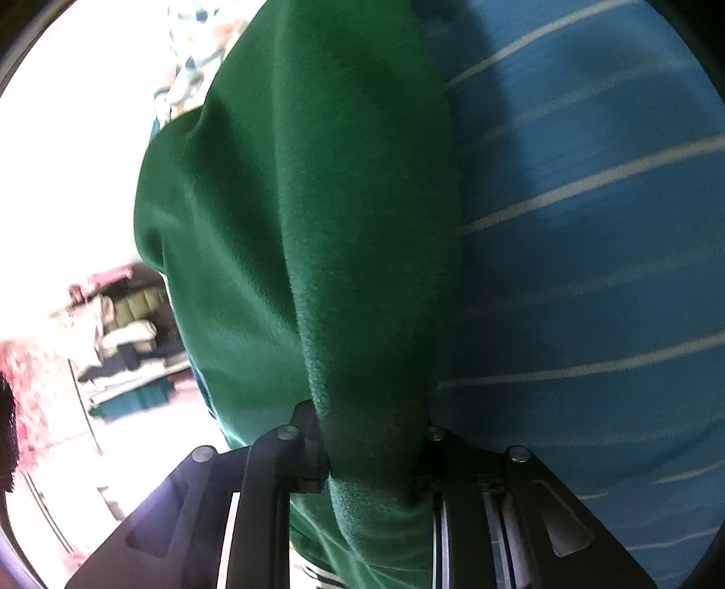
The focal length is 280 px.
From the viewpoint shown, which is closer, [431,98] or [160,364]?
[431,98]

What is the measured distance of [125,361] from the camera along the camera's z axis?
138.2 cm

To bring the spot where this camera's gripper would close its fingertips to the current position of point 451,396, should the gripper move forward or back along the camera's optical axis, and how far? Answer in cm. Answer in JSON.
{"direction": "back", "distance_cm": 3.0}

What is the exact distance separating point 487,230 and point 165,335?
2.15m

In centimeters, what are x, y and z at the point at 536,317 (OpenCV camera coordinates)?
(5.1, 0.4, 7.0)

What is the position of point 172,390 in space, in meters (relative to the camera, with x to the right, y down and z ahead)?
(-1.420, 0.639, 1.670)

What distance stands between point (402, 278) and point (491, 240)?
33mm

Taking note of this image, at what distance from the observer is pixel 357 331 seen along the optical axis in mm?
69

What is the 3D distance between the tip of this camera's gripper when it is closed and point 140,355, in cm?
211.7

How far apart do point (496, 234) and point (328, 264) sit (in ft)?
0.16

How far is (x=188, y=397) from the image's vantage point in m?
1.74

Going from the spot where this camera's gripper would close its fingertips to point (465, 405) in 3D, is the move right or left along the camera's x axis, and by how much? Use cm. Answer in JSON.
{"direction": "right", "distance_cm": 3.8}

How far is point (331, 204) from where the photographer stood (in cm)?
6.2

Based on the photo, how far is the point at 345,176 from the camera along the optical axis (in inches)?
2.32

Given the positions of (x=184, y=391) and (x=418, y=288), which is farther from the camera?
(x=184, y=391)

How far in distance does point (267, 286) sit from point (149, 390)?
7.139 ft

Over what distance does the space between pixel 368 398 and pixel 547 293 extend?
0.06m

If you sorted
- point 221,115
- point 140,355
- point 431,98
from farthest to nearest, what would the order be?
point 140,355 > point 221,115 > point 431,98

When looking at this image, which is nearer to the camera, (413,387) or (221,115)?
(413,387)

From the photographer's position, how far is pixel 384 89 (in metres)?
0.05

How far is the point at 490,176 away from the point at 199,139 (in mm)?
136

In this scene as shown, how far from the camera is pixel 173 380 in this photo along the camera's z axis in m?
1.69

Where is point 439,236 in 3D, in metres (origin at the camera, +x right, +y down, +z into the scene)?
(0.020, -0.018, 0.068)

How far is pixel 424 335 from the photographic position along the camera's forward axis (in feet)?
0.24

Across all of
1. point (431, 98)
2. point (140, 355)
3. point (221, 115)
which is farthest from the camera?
point (140, 355)

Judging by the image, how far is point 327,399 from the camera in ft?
0.24

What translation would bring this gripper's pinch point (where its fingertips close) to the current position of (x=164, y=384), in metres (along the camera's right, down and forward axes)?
(-1.473, 0.553, 1.503)
